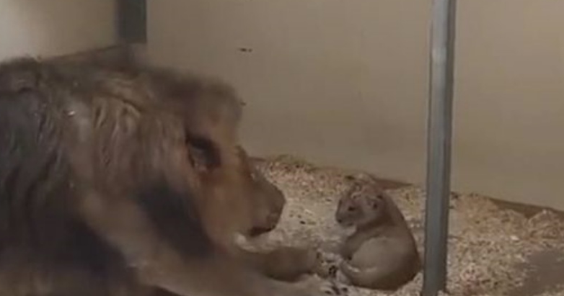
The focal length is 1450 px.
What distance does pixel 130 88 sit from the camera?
2.85 meters

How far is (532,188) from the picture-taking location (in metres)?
3.74

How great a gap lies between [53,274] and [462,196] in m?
1.36

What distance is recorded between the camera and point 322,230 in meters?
3.46

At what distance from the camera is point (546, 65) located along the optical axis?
11.9 feet

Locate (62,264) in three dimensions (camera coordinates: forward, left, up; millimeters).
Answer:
(2773, 422, -225)

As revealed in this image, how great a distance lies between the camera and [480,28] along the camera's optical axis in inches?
146

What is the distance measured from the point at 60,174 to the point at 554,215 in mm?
1424

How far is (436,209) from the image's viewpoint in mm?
2851

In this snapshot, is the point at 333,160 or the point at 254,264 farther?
the point at 333,160

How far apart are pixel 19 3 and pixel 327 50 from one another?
0.86m

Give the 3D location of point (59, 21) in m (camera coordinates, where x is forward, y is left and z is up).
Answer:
(4.12, 0.63, 0.36)

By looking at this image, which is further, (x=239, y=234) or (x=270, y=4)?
(x=270, y=4)

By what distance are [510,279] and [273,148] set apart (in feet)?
4.08

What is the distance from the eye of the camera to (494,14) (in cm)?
369

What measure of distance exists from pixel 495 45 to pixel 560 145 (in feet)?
0.99

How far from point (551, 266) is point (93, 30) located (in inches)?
66.9

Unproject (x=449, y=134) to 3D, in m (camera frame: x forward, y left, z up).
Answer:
(2.84, -0.33, 0.03)

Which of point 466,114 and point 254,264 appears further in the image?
point 466,114

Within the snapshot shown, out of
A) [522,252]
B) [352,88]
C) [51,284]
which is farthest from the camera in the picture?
[352,88]

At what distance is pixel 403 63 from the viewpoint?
390 centimetres

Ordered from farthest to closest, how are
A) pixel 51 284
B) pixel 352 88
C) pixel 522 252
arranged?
1. pixel 352 88
2. pixel 522 252
3. pixel 51 284

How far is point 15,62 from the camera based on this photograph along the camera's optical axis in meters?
2.86
